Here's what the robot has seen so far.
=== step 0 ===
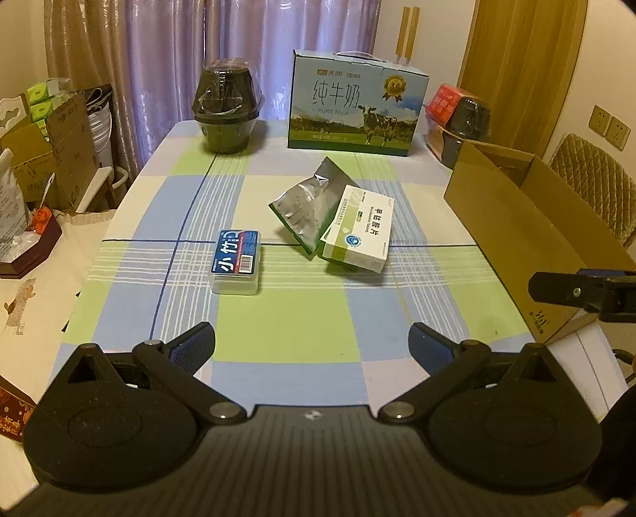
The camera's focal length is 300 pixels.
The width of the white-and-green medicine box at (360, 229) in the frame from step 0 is 71 millimeters.
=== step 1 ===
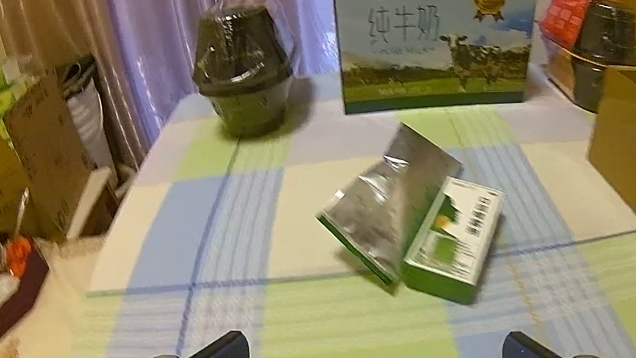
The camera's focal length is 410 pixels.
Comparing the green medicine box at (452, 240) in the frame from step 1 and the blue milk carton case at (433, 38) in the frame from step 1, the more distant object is the blue milk carton case.
